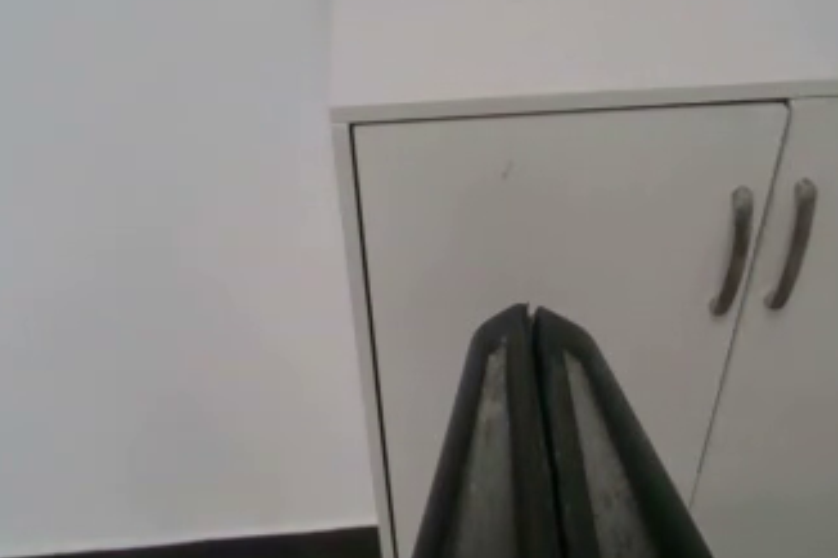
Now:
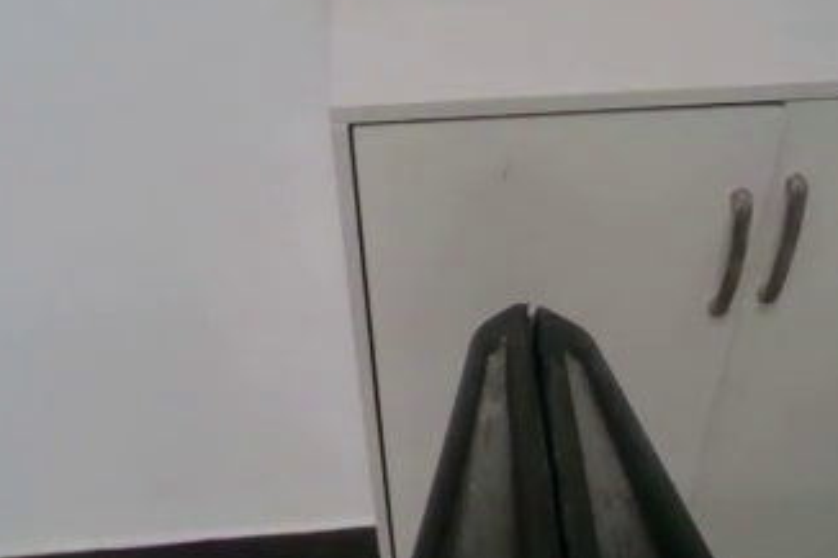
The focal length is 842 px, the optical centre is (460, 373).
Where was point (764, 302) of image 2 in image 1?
[772, 307]
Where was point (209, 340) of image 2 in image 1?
[210, 341]
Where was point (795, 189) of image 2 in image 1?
[804, 193]
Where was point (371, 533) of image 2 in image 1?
[373, 533]
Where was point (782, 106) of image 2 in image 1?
[784, 105]
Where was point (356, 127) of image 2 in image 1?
[356, 126]
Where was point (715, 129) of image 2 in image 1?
[717, 128]
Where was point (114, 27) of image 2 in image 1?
[114, 27]
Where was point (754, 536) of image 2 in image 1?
[756, 535]
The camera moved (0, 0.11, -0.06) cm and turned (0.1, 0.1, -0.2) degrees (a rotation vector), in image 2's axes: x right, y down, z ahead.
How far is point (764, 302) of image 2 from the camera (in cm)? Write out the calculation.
In image 1: (772, 307)
Lens distortion: small
Corrected for the turn = (772, 307) rotated by (-0.1, -0.1, 0.2) degrees = (771, 310)
Disparity in y = 310 - 302 = 8 px, too small to triangulate
Depth ≈ 64.0 cm
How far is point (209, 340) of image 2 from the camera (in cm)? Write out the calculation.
In image 1: (210, 341)
Lens distortion: small
Corrected for the turn = (210, 341) rotated by (-0.1, -0.1, 0.2) degrees = (209, 342)
Disparity in y = 342 - 340 = 2 px, too small to triangulate
Depth ≈ 100.0 cm
